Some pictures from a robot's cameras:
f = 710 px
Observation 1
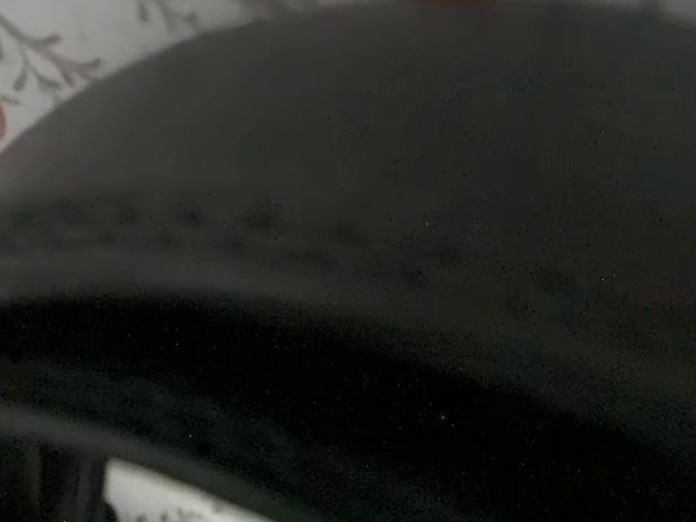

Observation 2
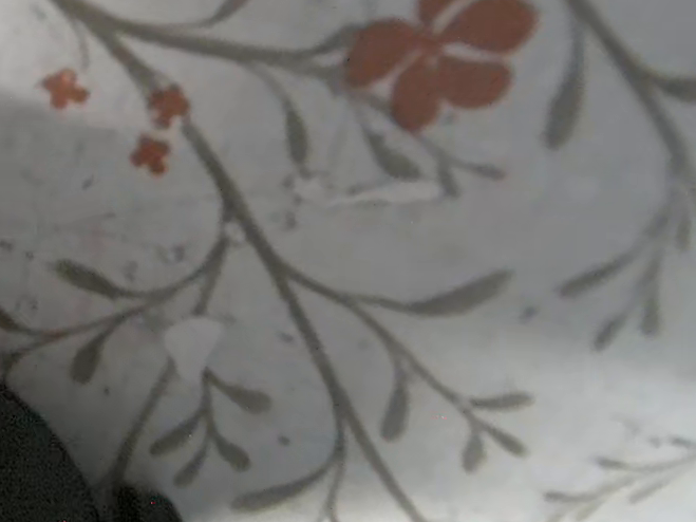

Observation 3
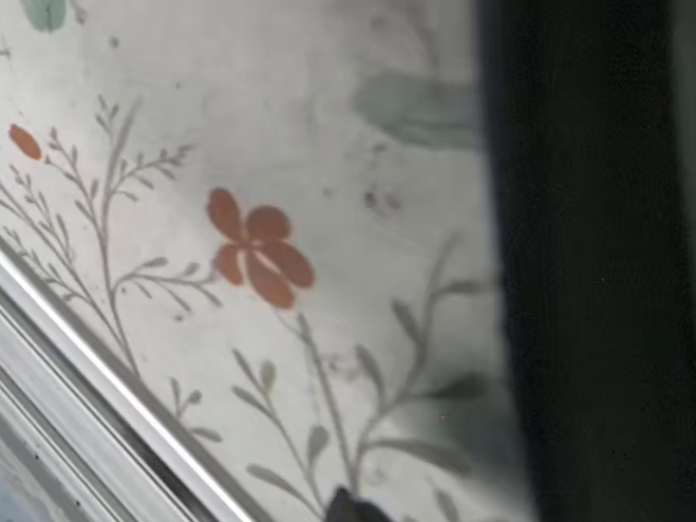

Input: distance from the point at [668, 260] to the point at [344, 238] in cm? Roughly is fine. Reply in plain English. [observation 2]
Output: The point at [668, 260] and the point at [344, 238] are 4 centimetres apart.
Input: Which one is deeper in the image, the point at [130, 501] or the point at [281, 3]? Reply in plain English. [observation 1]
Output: Between the point at [130, 501] and the point at [281, 3], the one that lies farther from the camera is the point at [130, 501].
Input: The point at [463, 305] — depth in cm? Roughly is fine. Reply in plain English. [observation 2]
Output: Along the camera's viewing axis, the point at [463, 305] is 9 centimetres out.
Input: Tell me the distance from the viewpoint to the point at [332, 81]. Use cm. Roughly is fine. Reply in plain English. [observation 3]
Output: The range from the camera to the point at [332, 81] is 9 centimetres.
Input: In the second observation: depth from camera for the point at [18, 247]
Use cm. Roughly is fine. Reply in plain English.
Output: The point at [18, 247] lies at roughly 7 centimetres from the camera.
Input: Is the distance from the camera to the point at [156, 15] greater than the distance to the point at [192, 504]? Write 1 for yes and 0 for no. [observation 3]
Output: 0
